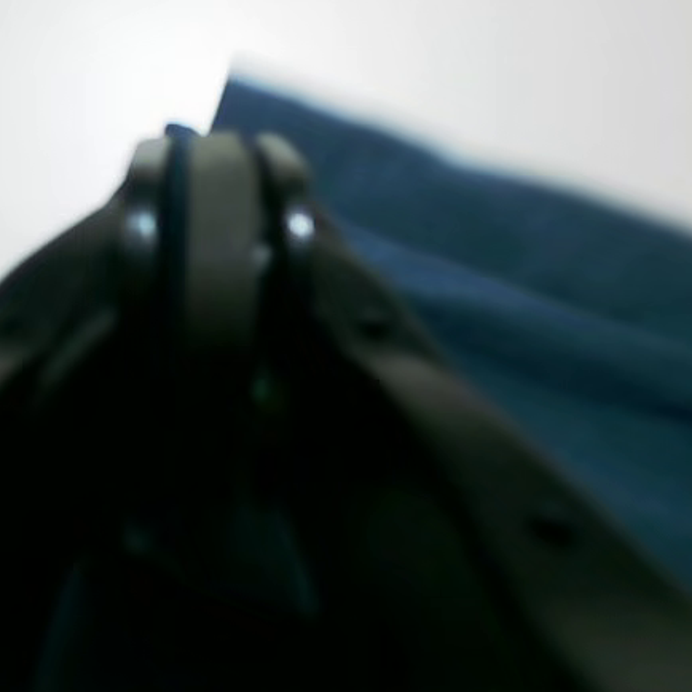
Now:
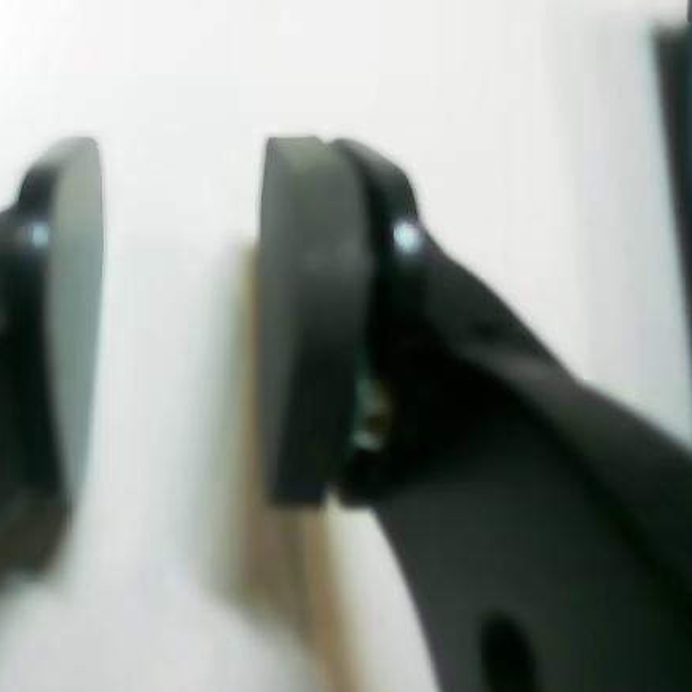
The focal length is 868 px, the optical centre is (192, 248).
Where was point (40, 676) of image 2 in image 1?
out of view
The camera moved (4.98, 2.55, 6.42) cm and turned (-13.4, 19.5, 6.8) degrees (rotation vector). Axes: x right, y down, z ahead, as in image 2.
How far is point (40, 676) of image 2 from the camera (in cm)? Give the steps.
Same point in image 1: out of view, so can't triangulate
Depth by eye ≈ 11.3 cm
